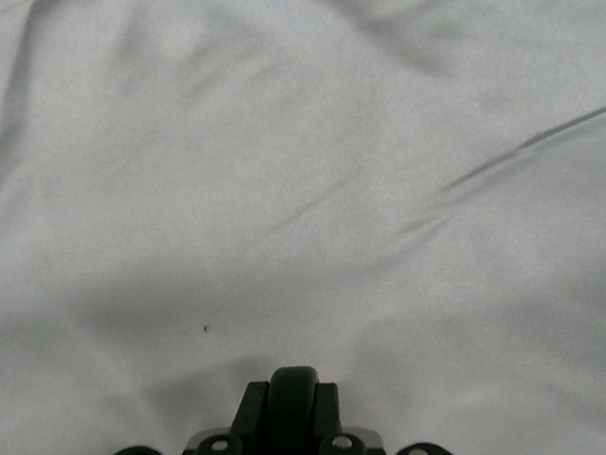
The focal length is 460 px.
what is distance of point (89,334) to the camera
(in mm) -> 247 mm.
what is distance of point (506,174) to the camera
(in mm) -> 212 mm.
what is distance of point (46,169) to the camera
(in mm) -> 247 mm.
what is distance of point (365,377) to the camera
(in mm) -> 226 mm.
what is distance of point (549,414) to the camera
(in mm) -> 213 mm.
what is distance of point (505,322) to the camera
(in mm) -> 215 mm.
